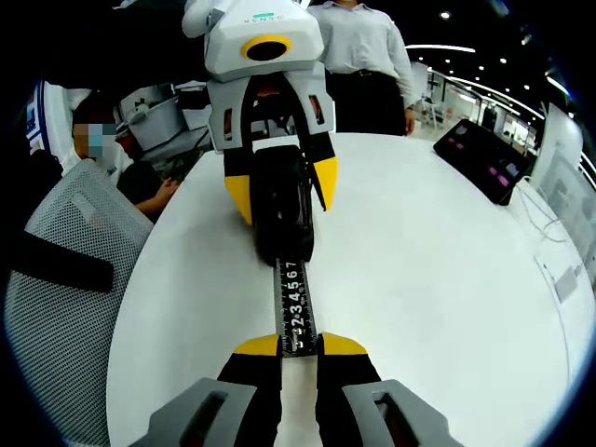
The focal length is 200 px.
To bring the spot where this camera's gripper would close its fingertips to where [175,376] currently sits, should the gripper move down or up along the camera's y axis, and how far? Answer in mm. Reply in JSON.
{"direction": "down", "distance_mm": 53}

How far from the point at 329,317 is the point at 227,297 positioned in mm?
89

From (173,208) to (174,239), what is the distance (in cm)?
8.7

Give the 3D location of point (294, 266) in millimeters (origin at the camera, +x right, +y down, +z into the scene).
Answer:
(-5, 25, 162)

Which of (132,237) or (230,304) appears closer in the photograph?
(230,304)

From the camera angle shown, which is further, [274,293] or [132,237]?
[132,237]

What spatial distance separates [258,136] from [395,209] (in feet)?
3.20

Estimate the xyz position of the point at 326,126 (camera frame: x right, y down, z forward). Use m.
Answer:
(0.021, -0.090, 0.141)

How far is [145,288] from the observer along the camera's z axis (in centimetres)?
16.8

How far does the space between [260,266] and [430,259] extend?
0.570 feet

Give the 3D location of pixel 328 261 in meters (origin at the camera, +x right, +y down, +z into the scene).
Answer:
(0.026, 0.023, 0.183)

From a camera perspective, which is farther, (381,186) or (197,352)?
(381,186)

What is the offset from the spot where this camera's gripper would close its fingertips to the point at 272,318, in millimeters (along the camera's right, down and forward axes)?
(-27, 4, 21)

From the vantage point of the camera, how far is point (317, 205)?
246 millimetres

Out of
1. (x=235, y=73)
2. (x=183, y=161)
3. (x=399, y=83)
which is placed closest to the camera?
(x=235, y=73)

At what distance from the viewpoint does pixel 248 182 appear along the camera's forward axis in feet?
0.52

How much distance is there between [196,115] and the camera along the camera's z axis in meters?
0.94

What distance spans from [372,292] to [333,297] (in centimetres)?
3.4

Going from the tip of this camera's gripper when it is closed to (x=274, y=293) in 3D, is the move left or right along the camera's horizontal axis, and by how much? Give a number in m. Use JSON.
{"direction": "left", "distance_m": 0.025}

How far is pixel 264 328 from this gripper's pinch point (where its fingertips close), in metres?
0.04

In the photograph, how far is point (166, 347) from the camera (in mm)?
124

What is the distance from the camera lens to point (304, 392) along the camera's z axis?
103mm

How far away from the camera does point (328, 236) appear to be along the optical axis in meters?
0.21

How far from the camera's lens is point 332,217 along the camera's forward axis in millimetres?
226

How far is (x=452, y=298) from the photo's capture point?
0.14 metres

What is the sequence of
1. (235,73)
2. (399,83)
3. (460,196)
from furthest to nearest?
(399,83) → (460,196) → (235,73)

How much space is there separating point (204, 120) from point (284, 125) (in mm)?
535
